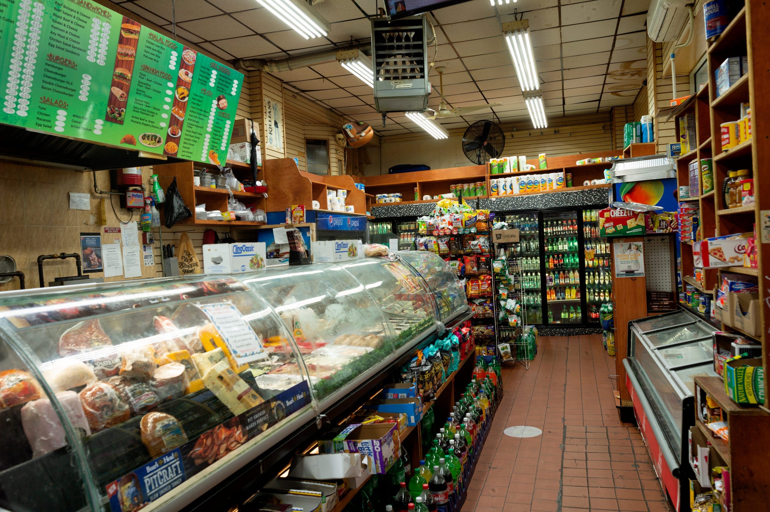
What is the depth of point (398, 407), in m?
2.807
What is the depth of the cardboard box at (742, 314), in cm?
241.4
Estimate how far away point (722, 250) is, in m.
2.707
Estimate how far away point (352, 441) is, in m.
2.236
